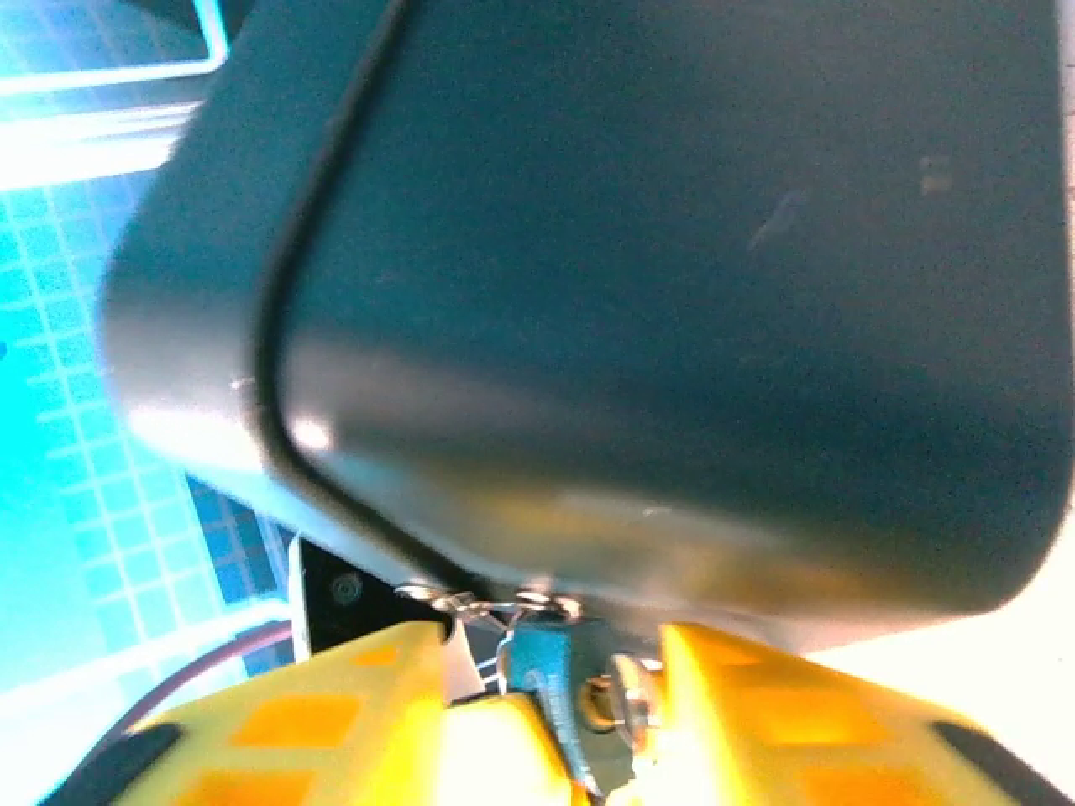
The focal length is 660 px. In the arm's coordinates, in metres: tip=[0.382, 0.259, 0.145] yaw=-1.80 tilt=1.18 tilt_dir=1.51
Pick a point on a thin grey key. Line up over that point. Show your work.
Thin grey key: pixel (627, 704)
Where the gripper would land: (617, 628)
Offset right in the picture ≈ 0.005 m
Offset up in the picture ≈ -0.012 m
Picture right, in the arm's axes = (cos(yaw), sin(yaw)) = (cos(-1.80), sin(-1.80)) = (-0.227, -0.974)
Picture up, in the arm's axes = (-sin(yaw), cos(yaw)) = (0.974, -0.227)
Move = offset right * picture right + offset up * picture up = 0.005 * (-0.227, -0.974) + (-0.012) * (0.974, -0.227) = (-0.013, -0.002) m
New position = tip + move = (0.382, 0.259) + (-0.013, -0.002) = (0.369, 0.257) m
Length of the move = sqrt((-0.013)^2 + (-0.002)^2) = 0.013 m
Already lined up (within 0.02 m)? 0.013 < 0.02, so yes
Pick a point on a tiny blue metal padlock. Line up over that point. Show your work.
Tiny blue metal padlock: pixel (540, 660)
Where the gripper would land: (617, 628)
Offset right in the picture ≈ -0.007 m
Offset up in the picture ≈ -0.011 m
Picture right, in the arm's axes = (cos(yaw), sin(yaw)) = (cos(-1.80), sin(-1.80)) = (-0.227, -0.974)
Picture up, in the arm's axes = (-sin(yaw), cos(yaw)) = (0.974, -0.227)
Move = offset right * picture right + offset up * picture up = -0.007 * (-0.227, -0.974) + (-0.011) * (0.974, -0.227) = (-0.009, 0.009) m
New position = tip + move = (0.382, 0.259) + (-0.009, 0.009) = (0.373, 0.268) m
Length of the move = sqrt((-0.009)^2 + 0.009^2) = 0.013 m
Already lined up (within 0.02 m)? 0.013 < 0.02, so yes
